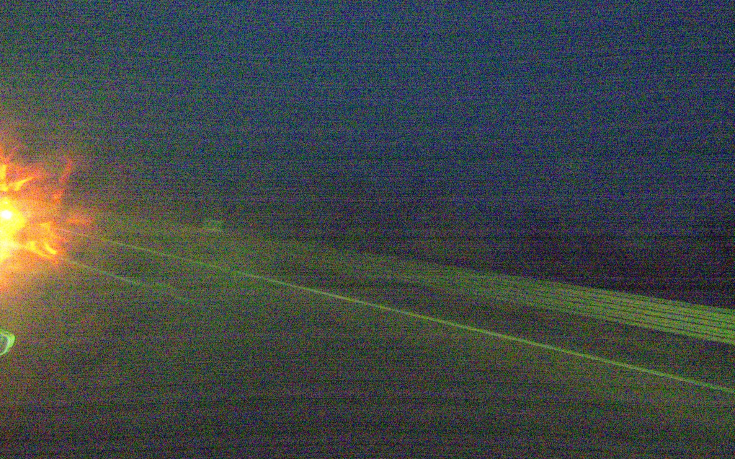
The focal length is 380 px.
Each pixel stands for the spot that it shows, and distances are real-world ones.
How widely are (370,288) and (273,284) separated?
3370 mm

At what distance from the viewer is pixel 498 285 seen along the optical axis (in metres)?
10.9

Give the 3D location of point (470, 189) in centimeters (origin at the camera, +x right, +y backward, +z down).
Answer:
(57, -213, -27)

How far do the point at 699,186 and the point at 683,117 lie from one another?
232 mm

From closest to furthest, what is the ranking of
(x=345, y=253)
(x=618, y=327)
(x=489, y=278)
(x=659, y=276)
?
1. (x=618, y=327)
2. (x=489, y=278)
3. (x=345, y=253)
4. (x=659, y=276)

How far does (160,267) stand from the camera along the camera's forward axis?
418 inches

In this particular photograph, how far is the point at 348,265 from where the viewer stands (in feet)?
45.2

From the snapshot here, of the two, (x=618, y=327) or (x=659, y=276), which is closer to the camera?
(x=618, y=327)

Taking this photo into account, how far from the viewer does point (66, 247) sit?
7569 millimetres

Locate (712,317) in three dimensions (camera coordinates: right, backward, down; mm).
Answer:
(7715, -8475, 1674)

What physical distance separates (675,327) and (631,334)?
35.4 inches

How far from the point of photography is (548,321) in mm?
10223

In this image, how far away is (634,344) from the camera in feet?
28.9

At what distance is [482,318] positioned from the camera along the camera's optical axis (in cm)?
1086

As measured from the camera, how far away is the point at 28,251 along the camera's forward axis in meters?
8.39

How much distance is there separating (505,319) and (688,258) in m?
66.3

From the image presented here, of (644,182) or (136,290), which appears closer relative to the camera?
(644,182)

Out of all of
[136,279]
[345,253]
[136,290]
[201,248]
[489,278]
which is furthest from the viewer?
[201,248]

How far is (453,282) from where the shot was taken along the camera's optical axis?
11638 mm

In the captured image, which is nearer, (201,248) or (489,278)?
(489,278)

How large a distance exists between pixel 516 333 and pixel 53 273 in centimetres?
1105

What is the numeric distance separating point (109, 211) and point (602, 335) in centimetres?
3360

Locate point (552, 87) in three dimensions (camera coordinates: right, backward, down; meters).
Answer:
(0.53, -1.08, -0.42)
